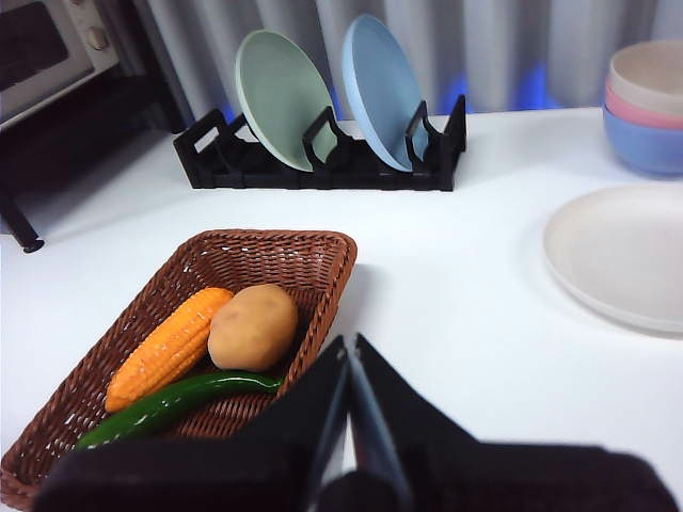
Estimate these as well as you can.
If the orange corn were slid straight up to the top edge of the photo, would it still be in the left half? Yes.
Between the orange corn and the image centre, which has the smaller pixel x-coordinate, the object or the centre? The object.
